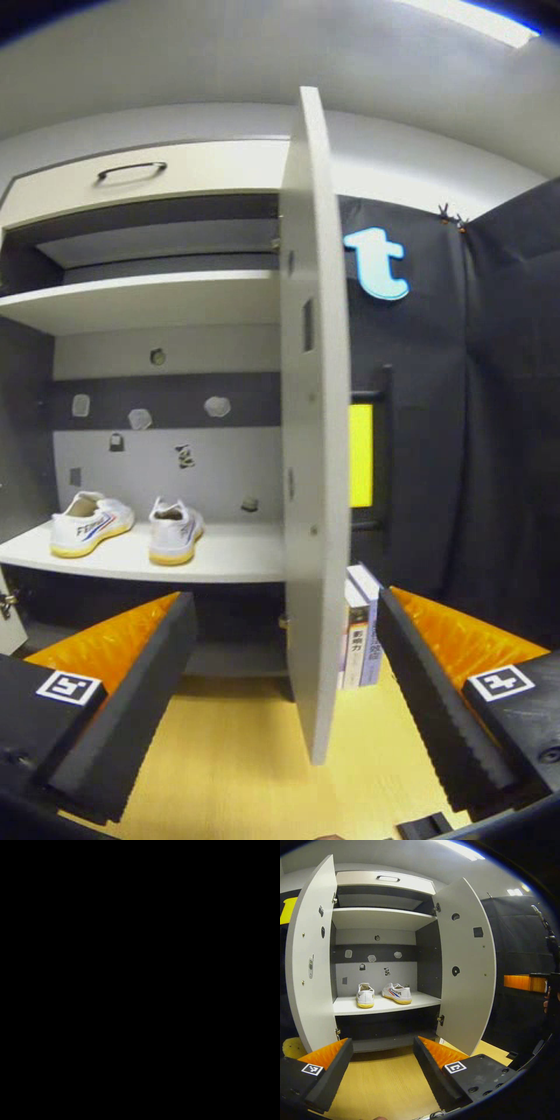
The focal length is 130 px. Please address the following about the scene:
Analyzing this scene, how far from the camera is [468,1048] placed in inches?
15.33

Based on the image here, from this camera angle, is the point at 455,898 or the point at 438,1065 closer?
the point at 438,1065

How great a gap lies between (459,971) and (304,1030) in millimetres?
498

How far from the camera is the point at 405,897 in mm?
528

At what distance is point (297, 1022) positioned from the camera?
4.26 inches

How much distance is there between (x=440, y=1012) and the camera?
1.862ft

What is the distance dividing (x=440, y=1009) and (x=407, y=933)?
547 mm

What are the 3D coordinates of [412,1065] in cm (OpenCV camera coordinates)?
(0.7, 45.3, 46.6)

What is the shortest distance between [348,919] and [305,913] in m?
0.41

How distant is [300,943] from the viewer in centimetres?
12.0

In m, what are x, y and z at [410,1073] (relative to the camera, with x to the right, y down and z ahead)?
(0.006, 0.462, 0.406)

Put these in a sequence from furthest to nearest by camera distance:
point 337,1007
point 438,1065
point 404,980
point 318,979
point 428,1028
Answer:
point 404,980 → point 428,1028 → point 337,1007 → point 318,979 → point 438,1065

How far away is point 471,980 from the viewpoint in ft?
1.37

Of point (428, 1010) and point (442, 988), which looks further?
point (428, 1010)

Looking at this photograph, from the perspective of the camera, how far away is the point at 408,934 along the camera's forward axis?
753 mm

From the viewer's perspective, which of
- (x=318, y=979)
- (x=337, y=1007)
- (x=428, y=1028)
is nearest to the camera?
(x=318, y=979)

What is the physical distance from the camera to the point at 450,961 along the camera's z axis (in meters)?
0.51

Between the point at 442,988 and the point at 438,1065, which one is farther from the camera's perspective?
the point at 442,988

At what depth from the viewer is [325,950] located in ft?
0.90

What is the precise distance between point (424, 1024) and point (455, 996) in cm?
31.1

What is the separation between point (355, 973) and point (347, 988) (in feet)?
0.32

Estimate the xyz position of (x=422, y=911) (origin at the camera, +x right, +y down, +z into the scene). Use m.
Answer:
(0.045, -0.447, 0.633)

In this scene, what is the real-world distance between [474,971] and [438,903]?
0.39 metres
